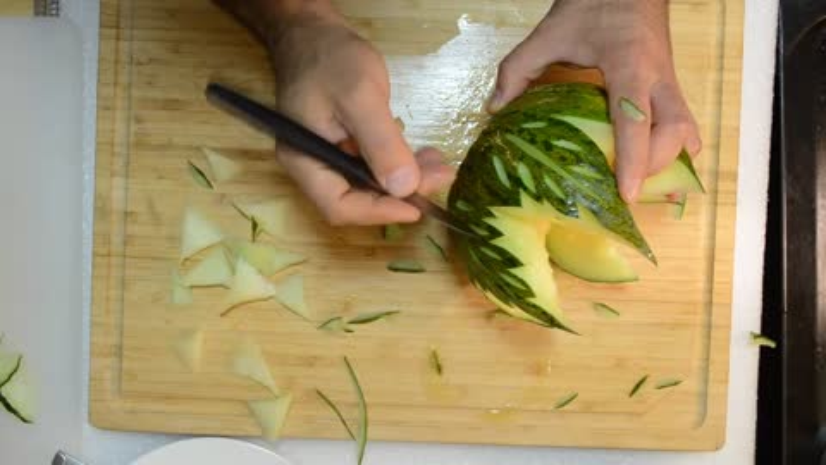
What's the camera's distance to the triangular melon piece near [265, 257]?
a: 990mm
b: 688mm
-> a: 990mm
What depth would a depth sensor at the camera report for the green melon near [549, 200]?
a: 880mm
b: 427mm
c: 1815mm
-> a: 880mm
Is the carved petal on melon near [653, 183] at less than 2100mm from the camera?
a: No
b: Yes
-> b: Yes
I'd like to know the distance between the knife near [317, 148] and the triangular melon piece near [265, 257].
a: 202mm
b: 119mm
-> b: 119mm
Distance from the green melon near [549, 200] to the carved petal on melon near [653, 183]?
a: 76mm
b: 52mm
-> a: 76mm
Camera distance of the knife near [317, 148]?
a: 1839mm
b: 899mm
-> b: 899mm
how far away is the spot at [420, 379] from the camera in this shot
a: 459mm
b: 677mm
c: 1000mm
d: 311mm
-> c: 1000mm
